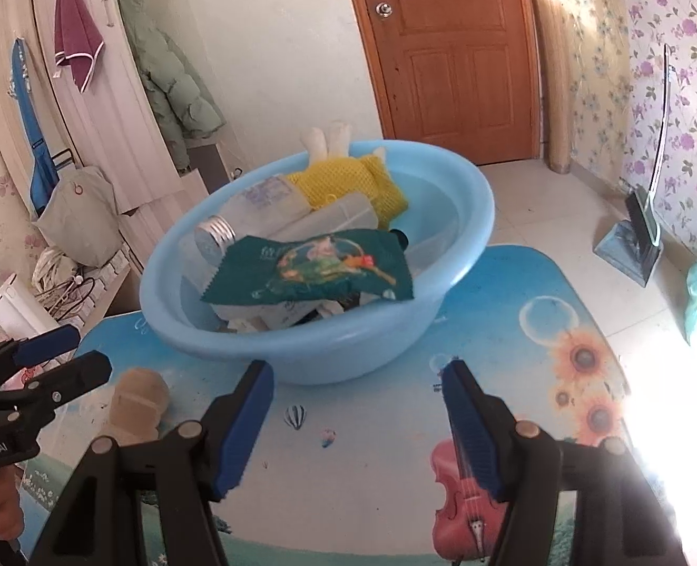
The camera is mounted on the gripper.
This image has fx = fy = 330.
The direct distance between the green snack packet seen at (x=309, y=267) and the table seen at (x=362, y=478) works out to 0.123 m.
Of the table seen at (x=362, y=478) and the green snack packet seen at (x=309, y=267), the lower depth value goes to the green snack packet.
The segment joining point (x=346, y=70) and point (x=209, y=97) has a length of 0.616 m.
Taking depth into account, point (x=329, y=139) and point (x=564, y=49) are 1.576 m apart.
